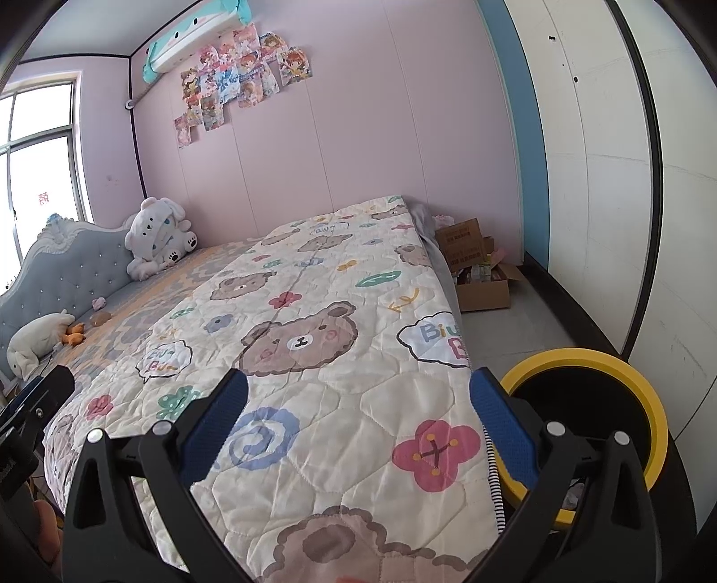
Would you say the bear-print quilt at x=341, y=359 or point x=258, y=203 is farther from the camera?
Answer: point x=258, y=203
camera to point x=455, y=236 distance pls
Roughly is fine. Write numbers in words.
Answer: five feet
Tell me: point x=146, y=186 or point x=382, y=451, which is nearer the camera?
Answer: point x=382, y=451
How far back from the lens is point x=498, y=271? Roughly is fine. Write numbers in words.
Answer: five feet
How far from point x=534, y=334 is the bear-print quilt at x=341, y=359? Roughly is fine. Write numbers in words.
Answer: four feet
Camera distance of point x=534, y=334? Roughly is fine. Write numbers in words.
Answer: four feet
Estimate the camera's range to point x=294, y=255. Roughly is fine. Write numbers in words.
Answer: three feet
